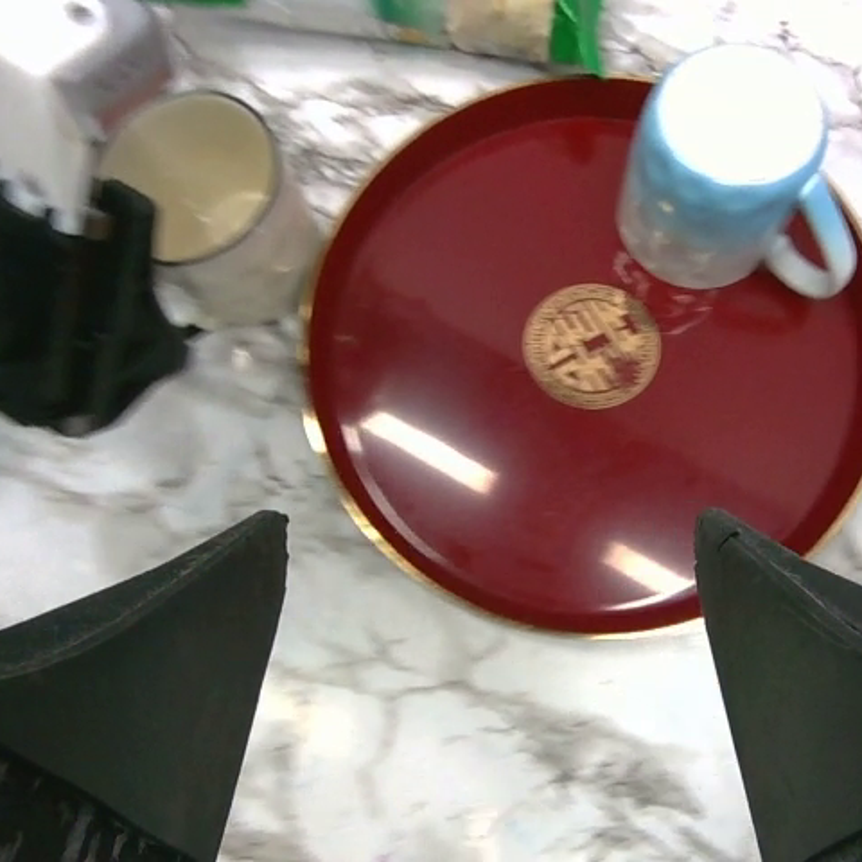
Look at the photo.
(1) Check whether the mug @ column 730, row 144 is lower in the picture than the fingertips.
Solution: no
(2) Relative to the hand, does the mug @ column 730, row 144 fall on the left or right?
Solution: right
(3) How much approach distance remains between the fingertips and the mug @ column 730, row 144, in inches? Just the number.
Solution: 8.3
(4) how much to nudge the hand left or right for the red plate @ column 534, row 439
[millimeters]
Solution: right by 16
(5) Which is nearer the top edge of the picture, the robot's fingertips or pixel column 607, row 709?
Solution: the robot's fingertips
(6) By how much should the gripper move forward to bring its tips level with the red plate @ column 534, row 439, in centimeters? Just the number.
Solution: 15.5
